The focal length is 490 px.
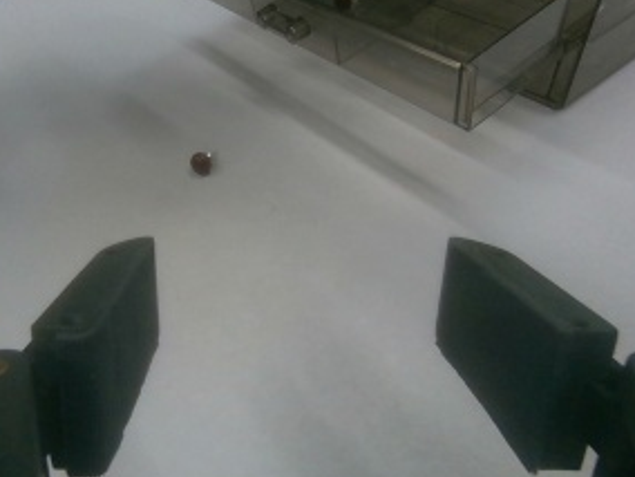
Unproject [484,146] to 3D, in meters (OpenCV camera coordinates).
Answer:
(0.080, -0.045, 0.248)

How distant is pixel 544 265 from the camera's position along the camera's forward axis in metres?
0.203

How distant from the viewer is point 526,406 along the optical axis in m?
0.080

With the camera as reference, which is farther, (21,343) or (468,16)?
(468,16)

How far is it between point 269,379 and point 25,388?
0.413ft

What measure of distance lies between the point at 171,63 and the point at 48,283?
0.587ft

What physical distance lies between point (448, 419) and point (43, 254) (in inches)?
7.53

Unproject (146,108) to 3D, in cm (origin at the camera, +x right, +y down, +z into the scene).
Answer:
(-10.6, -8.1, 29.1)

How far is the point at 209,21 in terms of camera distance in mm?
353

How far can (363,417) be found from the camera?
0.168 m

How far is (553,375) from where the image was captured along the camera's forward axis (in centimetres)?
7.4

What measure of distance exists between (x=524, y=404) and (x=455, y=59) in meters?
0.147

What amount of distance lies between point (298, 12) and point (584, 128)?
5.94 inches

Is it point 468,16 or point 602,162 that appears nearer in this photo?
point 602,162

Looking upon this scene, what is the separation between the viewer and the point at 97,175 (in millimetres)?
255

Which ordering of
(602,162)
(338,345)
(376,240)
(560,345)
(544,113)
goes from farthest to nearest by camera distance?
(544,113) > (602,162) > (376,240) > (338,345) > (560,345)

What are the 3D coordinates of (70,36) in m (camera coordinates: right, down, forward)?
(-0.193, -0.158, 0.357)

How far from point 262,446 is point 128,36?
0.314 meters

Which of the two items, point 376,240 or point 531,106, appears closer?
point 376,240

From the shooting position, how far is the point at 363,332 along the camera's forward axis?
7.40 inches

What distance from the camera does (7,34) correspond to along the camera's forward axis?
14.49 inches

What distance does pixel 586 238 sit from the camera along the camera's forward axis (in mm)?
210

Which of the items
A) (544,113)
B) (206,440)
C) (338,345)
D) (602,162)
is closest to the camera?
(206,440)
